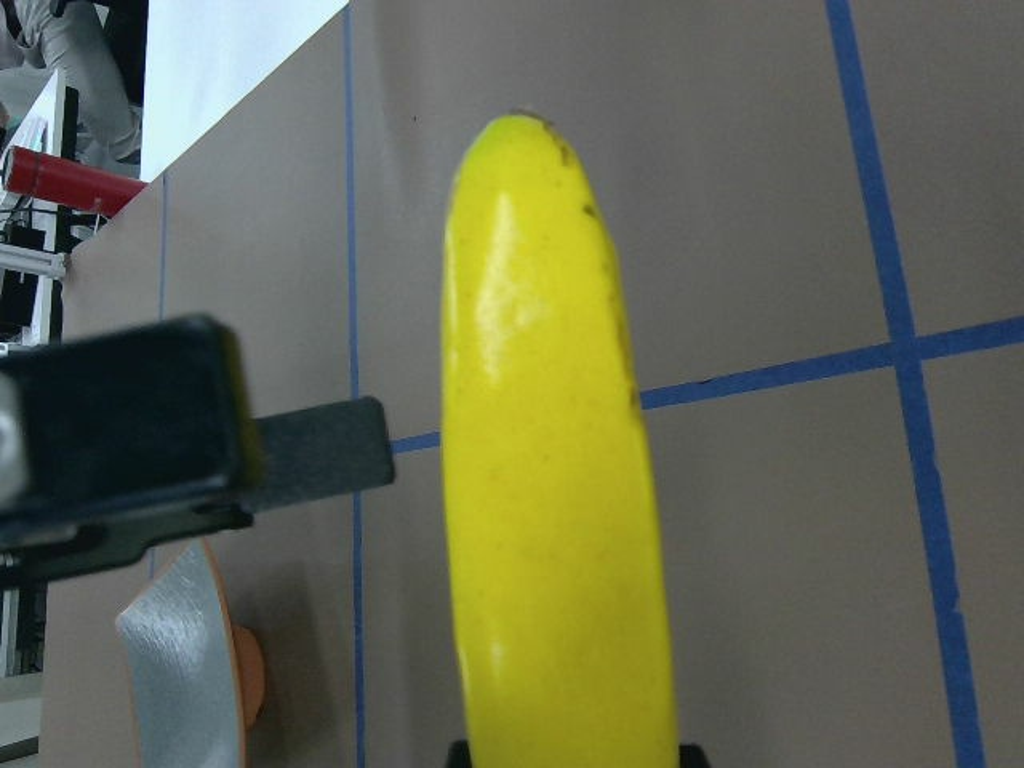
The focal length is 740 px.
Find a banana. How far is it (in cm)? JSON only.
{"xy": [564, 644], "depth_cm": 9.9}
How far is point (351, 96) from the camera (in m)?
0.631
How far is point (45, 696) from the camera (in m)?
1.055
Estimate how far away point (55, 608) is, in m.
1.064
